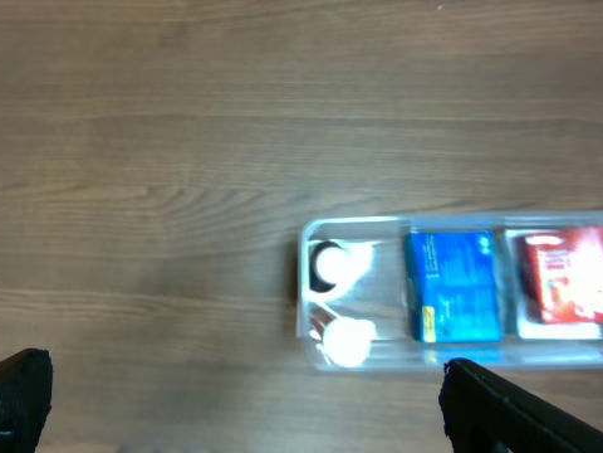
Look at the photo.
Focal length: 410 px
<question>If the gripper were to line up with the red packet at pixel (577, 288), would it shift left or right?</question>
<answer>Right for the red packet at pixel (577, 288).</answer>
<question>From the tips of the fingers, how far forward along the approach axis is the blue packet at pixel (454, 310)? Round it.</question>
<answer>Estimated 26 cm.</answer>
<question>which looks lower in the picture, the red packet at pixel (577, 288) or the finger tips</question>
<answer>The finger tips are lower in the picture.</answer>
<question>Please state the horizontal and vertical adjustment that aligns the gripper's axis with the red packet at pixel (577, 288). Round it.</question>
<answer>Aligning the claw with the red packet at pixel (577, 288) in gripper coordinates takes 31 cm right and 14 cm down.</answer>
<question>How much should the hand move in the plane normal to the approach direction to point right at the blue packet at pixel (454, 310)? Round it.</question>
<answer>The gripper should go 21 cm right and 18 cm down.</answer>
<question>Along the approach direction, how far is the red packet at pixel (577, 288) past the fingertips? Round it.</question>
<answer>Approximately 24 cm.</answer>
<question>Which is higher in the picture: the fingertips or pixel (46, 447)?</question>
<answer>The fingertips are higher in the picture.</answer>
